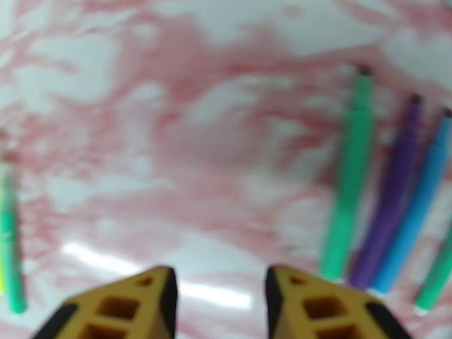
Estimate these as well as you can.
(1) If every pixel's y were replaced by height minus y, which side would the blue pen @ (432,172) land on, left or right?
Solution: right
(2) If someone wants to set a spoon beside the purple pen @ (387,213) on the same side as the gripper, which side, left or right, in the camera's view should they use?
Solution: left
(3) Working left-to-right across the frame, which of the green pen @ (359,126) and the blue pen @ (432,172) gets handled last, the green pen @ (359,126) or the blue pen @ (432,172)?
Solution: the blue pen
